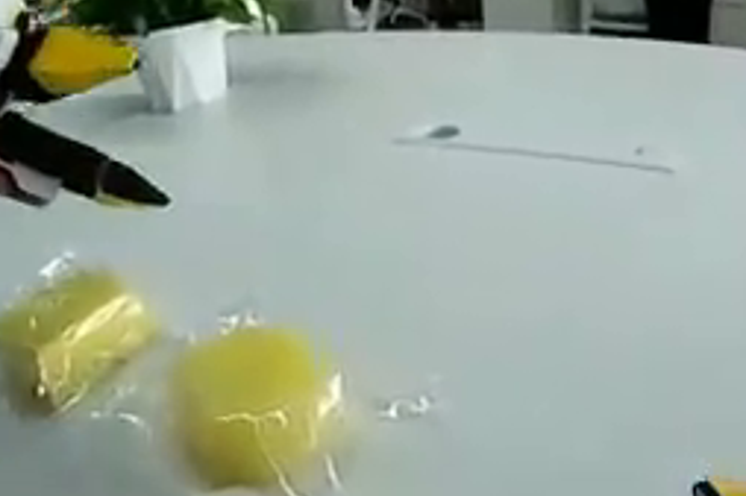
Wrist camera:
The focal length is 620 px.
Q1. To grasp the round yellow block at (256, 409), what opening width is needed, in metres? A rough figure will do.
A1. 0.08 metres

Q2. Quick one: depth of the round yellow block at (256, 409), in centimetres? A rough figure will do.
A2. 26 centimetres

